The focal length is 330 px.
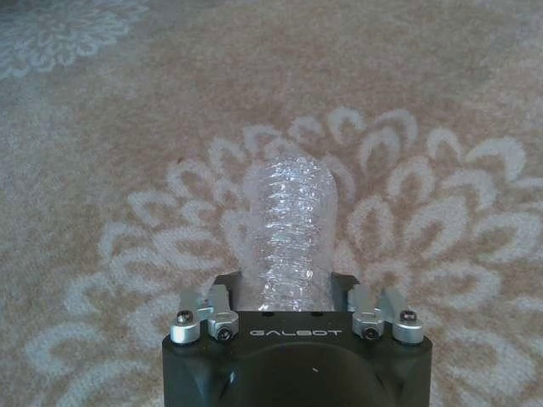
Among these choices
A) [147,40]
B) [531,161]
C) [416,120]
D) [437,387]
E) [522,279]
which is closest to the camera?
[437,387]

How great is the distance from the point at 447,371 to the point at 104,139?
0.38 metres

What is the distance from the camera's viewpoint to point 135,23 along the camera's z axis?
0.53m

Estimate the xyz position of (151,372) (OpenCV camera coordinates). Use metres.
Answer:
(-0.080, 0.113, 0.219)

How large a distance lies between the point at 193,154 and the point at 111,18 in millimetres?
381

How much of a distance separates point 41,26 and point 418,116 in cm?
61.7

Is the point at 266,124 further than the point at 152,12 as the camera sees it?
No

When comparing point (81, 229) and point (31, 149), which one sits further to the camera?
point (31, 149)

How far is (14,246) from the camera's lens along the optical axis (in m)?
0.29

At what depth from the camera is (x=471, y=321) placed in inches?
8.67

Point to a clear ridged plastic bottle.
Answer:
(288,228)

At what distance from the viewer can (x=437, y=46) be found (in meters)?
0.41

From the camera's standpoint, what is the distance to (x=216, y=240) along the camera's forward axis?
276 mm

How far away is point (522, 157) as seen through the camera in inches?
11.66

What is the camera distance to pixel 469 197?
277 mm

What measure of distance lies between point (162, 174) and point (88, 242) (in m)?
0.09

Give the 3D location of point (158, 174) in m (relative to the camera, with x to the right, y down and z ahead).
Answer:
(-0.111, -0.028, 0.327)

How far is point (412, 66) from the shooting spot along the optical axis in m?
0.39
